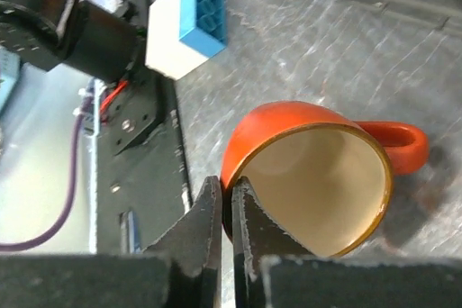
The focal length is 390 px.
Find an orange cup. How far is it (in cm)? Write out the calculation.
Location: (318, 160)
Endpoints: (243, 118), (387, 203)
Span in the image = √((387 − 243)² + (203 − 118)²) = 167 px
Real span ≈ 6.3 cm
Depth = focal length × real span / span in the image = 390 × 6.3 / 167 = 14.7 cm
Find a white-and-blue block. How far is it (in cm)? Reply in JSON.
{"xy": [185, 23], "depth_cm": 28.1}
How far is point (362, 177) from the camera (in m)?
0.15
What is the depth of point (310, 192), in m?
0.16
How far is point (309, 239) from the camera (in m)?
0.16
